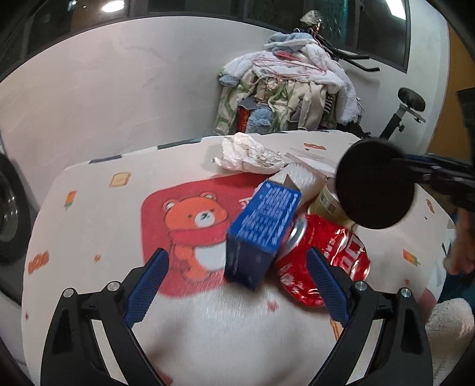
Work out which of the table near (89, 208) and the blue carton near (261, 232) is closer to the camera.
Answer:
the blue carton
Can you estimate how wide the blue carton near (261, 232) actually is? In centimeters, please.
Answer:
4.0 cm
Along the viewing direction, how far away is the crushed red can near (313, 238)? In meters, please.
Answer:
0.170 m
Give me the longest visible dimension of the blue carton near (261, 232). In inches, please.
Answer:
4.3 in
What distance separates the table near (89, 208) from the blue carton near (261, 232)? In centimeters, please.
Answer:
28.2 cm
